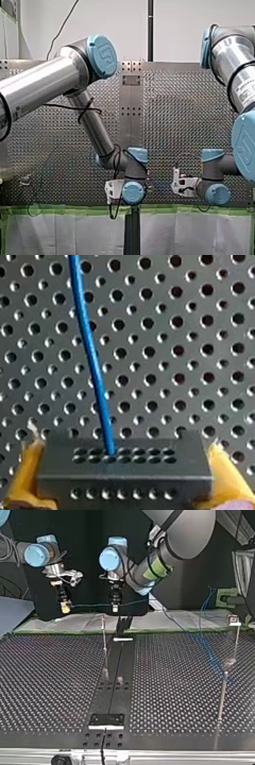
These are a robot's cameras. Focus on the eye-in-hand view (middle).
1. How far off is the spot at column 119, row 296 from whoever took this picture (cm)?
33.1 centimeters
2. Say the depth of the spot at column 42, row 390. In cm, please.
35.1 centimeters
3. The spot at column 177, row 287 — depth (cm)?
32.5 centimeters
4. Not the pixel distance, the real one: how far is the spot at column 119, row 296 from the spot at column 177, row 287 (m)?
0.039 meters
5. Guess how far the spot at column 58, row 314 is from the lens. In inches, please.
13.2 inches
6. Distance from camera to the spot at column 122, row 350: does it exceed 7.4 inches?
Yes
